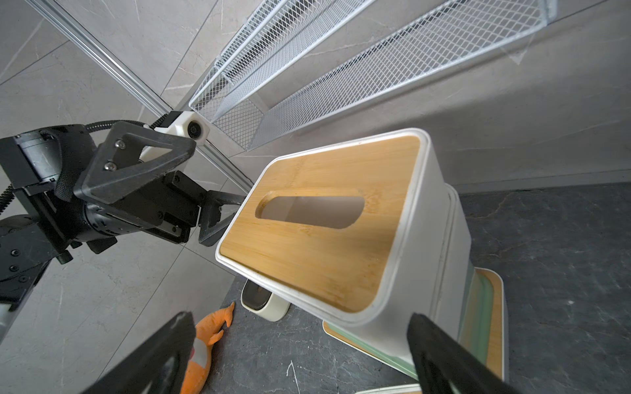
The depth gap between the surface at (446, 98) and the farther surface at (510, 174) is 0.051 m.
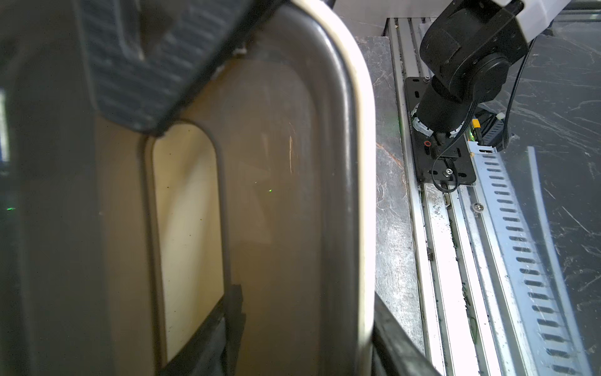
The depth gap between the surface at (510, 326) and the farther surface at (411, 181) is 0.084 m.
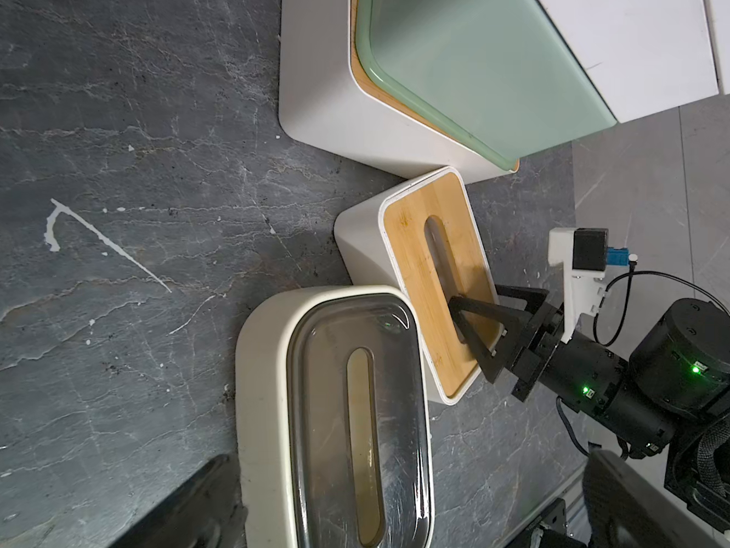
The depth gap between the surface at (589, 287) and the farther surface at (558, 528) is 0.238 m.
